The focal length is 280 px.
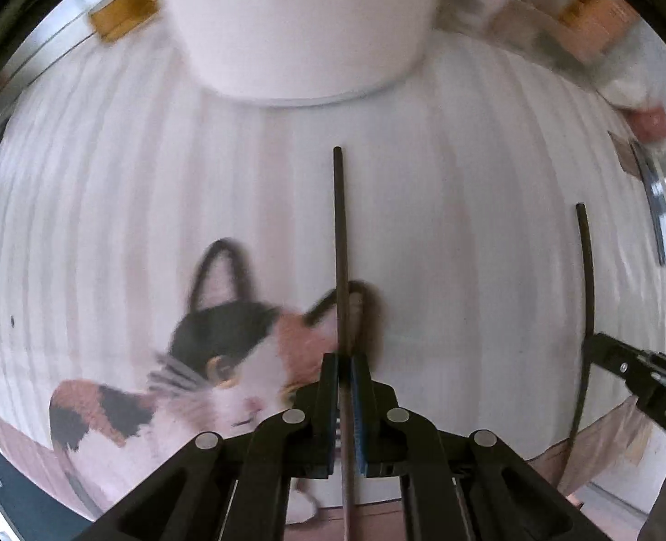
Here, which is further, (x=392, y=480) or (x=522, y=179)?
(x=522, y=179)

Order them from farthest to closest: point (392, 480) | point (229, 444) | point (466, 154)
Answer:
1. point (466, 154)
2. point (392, 480)
3. point (229, 444)

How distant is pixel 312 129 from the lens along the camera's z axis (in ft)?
0.412

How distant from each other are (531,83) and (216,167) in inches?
9.40

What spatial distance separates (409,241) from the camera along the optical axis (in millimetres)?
123

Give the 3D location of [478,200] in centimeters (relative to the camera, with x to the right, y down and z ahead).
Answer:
(7.5, -3.7, 12.9)

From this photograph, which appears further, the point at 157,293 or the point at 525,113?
the point at 525,113

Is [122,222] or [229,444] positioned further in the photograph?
[122,222]

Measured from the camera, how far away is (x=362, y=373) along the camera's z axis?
0.099 metres

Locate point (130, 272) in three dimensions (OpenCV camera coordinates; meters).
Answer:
(-0.100, -0.001, 0.112)

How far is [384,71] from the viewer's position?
0.430 feet

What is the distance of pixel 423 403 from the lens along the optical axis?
116mm

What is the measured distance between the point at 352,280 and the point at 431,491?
0.291ft

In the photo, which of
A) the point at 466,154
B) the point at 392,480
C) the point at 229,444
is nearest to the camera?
the point at 229,444

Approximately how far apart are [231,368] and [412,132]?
0.143m

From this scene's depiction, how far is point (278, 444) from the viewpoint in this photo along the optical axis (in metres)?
0.060

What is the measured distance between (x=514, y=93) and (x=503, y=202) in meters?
0.100

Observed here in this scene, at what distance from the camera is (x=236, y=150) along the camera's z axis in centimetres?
12.2

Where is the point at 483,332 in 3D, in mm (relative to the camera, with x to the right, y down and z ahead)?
(74, 30, 122)

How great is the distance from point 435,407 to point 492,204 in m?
0.108

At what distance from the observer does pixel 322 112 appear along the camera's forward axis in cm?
12.7

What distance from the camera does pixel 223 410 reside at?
108 mm

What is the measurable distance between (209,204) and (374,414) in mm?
110
